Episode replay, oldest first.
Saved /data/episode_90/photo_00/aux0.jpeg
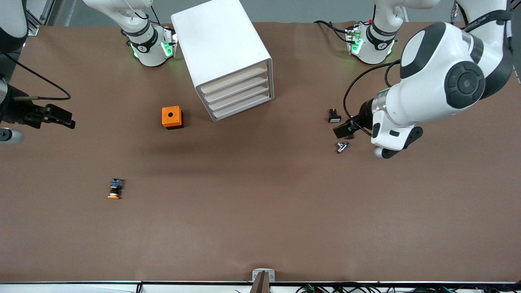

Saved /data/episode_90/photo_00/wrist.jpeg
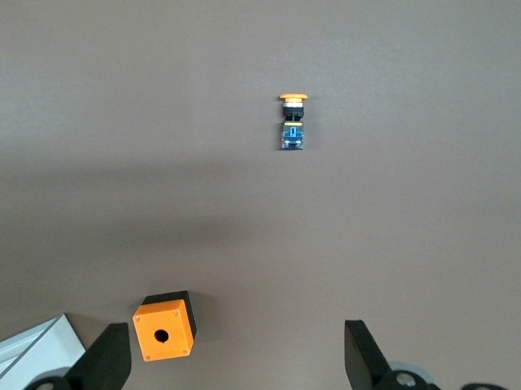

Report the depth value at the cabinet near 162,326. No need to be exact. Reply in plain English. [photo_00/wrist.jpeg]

About 54cm from the camera.

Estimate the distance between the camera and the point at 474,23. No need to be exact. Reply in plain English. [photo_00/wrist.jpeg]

The camera is 51cm from the point at 474,23.

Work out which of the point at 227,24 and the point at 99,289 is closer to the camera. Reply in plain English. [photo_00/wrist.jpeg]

The point at 227,24 sits closer.

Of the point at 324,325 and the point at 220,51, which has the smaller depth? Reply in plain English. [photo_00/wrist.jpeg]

The point at 220,51 is closer to the camera.

